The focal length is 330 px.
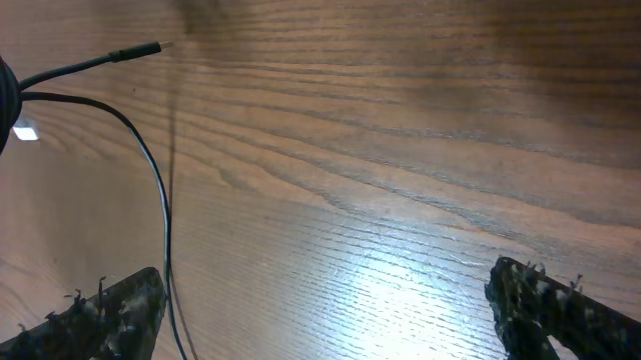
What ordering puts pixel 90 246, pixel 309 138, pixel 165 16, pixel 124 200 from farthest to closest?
pixel 90 246, pixel 124 200, pixel 165 16, pixel 309 138

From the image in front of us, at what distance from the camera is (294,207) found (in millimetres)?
225

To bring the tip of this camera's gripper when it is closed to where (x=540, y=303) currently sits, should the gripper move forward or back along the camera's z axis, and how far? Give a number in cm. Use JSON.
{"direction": "back", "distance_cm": 2.2}

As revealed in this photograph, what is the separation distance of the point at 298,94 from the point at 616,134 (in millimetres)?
165

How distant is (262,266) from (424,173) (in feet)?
0.449

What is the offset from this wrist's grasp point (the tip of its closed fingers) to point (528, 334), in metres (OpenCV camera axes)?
(0.053, 0.004, -0.015)

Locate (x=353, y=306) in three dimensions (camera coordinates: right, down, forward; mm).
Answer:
(23, 83, 211)

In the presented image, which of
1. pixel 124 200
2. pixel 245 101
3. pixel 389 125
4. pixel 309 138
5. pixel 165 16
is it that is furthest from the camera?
pixel 124 200

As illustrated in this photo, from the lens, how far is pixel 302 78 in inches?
8.34

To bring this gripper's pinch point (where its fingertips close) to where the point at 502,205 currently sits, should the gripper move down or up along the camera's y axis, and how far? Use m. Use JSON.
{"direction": "up", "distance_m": 0.021}

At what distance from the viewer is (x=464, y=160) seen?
0.171 meters

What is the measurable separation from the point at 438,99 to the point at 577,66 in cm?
6.0

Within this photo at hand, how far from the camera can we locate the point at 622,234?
0.143 m

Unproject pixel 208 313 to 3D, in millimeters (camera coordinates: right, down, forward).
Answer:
(-93, 116, 278)

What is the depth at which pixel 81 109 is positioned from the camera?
0.343m

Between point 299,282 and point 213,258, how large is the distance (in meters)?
0.084

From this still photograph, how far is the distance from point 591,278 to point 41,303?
0.594 metres

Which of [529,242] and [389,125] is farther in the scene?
[389,125]

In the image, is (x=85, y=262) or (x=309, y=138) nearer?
(x=309, y=138)

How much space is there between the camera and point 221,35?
241 millimetres

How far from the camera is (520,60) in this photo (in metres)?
0.155

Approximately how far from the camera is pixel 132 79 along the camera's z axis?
0.297 metres

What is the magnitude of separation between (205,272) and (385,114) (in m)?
0.198

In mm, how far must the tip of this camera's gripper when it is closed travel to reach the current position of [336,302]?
131

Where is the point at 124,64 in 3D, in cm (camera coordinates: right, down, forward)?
(-18.0, -10.6, 30.0)

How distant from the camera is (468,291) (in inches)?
6.92

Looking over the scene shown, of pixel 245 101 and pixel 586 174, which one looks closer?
pixel 586 174
